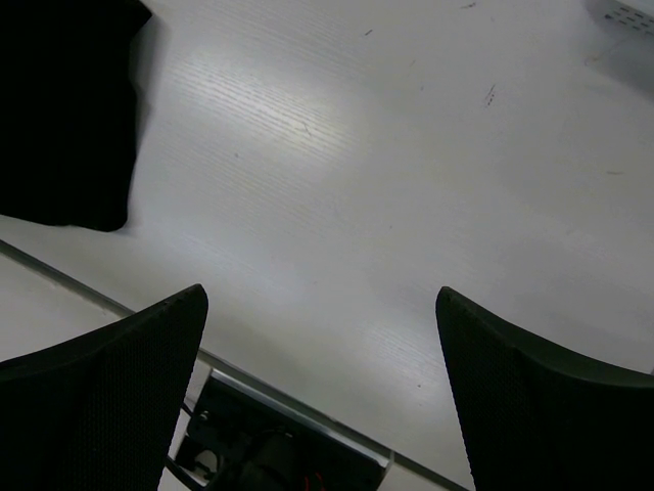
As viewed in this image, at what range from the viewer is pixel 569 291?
0.347 m

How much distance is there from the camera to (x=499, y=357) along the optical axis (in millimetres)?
90

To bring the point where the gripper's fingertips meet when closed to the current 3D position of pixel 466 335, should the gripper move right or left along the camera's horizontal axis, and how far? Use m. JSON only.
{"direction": "right", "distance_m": 0.042}

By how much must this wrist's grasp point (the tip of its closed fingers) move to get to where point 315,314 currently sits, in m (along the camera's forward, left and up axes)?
(0.239, 0.014, -0.050)

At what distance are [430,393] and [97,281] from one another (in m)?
0.361

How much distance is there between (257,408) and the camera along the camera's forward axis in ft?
1.330

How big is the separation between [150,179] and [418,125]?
26.3 centimetres

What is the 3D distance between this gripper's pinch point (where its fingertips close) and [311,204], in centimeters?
23.2

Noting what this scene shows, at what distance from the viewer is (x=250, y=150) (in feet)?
1.235

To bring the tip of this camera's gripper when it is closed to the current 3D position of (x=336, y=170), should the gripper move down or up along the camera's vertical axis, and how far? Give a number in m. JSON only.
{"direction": "up", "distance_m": 0.085}

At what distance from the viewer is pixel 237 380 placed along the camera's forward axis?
1.346 ft

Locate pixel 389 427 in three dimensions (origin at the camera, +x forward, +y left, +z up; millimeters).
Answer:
(392, -53, -181)

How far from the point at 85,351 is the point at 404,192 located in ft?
1.001

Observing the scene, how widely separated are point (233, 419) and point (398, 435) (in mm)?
167

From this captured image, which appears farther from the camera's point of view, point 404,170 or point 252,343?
point 252,343

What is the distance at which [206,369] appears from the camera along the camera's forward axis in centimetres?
41.2

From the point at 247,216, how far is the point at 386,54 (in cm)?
19.2

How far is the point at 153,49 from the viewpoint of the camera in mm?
378

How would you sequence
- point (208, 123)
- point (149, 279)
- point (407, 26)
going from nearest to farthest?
point (407, 26), point (208, 123), point (149, 279)

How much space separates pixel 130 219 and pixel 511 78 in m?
0.381

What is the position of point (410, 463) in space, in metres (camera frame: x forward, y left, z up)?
(0.395, -0.073, -0.219)

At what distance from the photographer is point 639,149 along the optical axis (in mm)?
324

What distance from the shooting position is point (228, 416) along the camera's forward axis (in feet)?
1.347

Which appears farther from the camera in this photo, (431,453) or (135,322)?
(431,453)

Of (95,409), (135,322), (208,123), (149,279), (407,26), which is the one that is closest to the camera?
(95,409)

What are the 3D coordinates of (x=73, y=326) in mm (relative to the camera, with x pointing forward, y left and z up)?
(427, 283, -91)
